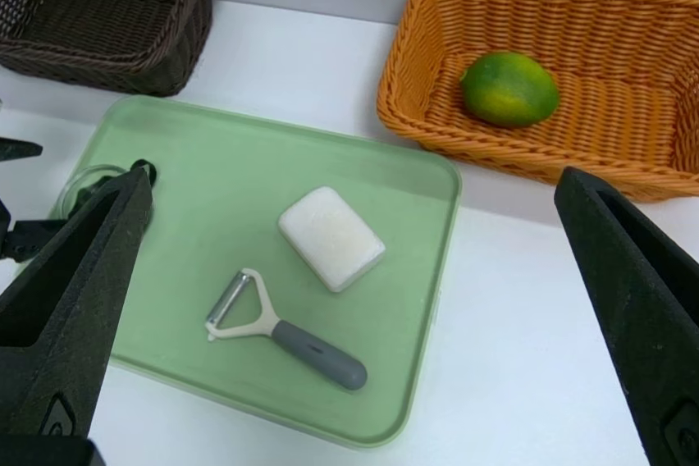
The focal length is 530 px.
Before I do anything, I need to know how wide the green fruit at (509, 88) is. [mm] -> 81 mm.
